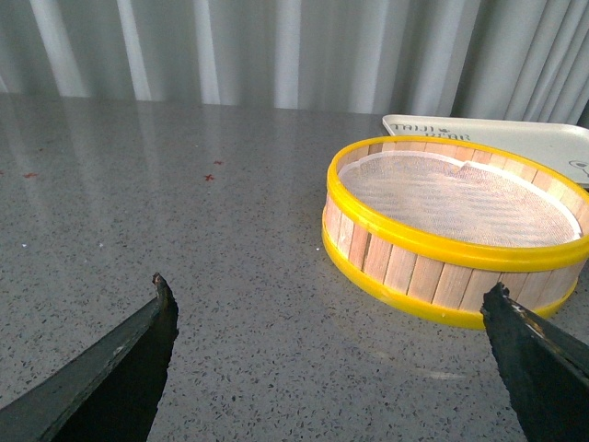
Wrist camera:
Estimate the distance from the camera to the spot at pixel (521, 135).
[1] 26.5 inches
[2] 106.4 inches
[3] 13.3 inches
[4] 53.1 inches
1
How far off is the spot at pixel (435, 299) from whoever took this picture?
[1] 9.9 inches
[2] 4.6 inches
1
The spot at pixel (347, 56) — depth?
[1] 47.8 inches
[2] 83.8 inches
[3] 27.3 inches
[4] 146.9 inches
3
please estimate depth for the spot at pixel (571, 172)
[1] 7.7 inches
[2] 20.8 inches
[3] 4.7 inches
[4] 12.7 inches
2
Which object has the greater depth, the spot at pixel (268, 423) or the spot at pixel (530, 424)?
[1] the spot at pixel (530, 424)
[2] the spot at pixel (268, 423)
2
